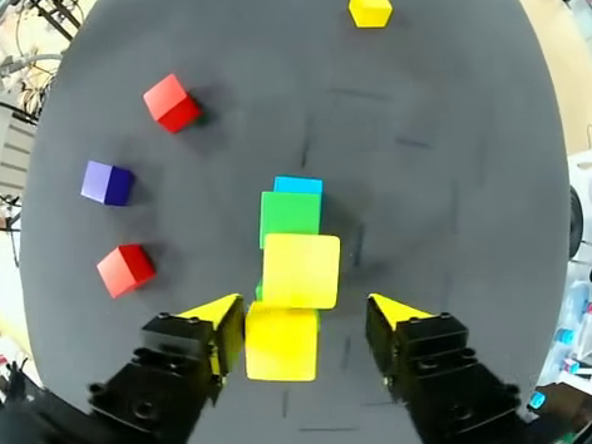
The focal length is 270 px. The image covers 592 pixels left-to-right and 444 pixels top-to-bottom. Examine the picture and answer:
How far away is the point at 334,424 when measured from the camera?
0.19 m

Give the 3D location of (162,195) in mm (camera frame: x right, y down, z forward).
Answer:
(-107, -20, 192)

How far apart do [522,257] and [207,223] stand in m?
0.30

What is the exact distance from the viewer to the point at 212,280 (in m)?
0.19

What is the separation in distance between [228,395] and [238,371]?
0.100 ft

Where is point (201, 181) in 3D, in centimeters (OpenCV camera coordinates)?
(-7.3, -3.0, 19.3)

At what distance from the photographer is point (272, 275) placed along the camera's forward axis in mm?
104

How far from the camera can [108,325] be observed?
0.19 metres

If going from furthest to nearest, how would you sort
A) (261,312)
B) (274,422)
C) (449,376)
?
(274,422) → (261,312) → (449,376)

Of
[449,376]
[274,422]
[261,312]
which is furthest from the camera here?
[274,422]

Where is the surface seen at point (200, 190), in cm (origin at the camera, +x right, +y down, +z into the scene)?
(-7.4, -2.4, 19.3)

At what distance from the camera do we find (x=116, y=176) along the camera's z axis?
169mm

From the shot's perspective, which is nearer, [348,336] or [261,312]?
[261,312]

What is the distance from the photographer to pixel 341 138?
0.20m

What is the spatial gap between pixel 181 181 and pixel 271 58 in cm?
12.8

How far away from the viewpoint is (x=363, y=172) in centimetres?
19.5

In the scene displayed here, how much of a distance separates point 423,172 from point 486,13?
0.28 m

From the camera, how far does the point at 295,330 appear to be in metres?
0.10

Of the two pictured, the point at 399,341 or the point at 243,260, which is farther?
the point at 243,260

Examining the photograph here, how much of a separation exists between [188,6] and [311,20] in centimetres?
13.6

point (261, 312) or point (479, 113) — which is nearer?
point (261, 312)

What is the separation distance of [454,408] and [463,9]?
38.9 cm

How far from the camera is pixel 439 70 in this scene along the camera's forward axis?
0.20 meters
